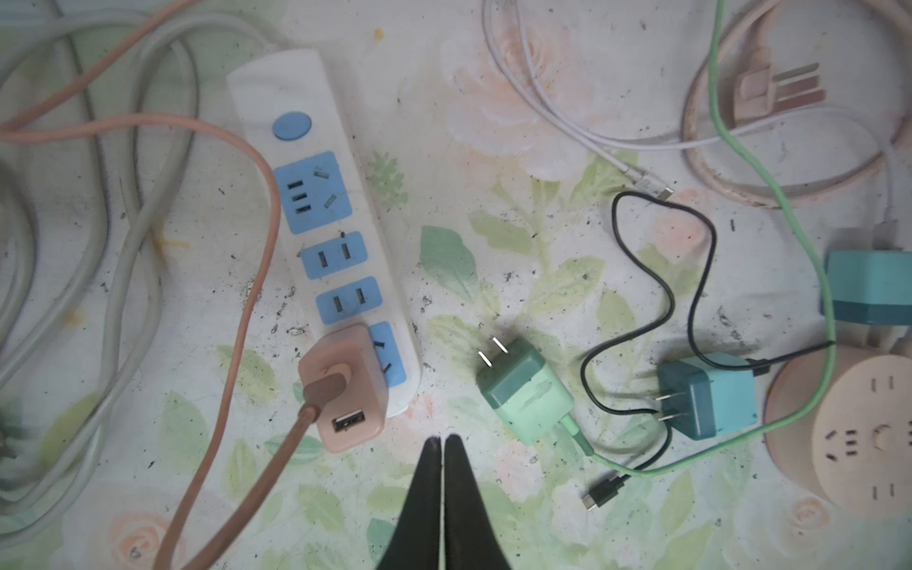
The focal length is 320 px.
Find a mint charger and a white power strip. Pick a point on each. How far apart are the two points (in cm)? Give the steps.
Mint charger: pixel (523, 394), depth: about 18.5 cm
White power strip: pixel (326, 222), depth: about 17.1 cm
Offset across the image: about 14.2 cm
Depth offset = 18.5 - 17.1 = 1.4 cm
Distance = sqrt(offset across the image^2 + depth offset^2) = sqrt(14.2^2 + 1.4^2) = 14.3 cm
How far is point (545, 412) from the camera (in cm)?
18.8
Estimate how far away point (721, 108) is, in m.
0.21
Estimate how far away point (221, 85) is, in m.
0.19
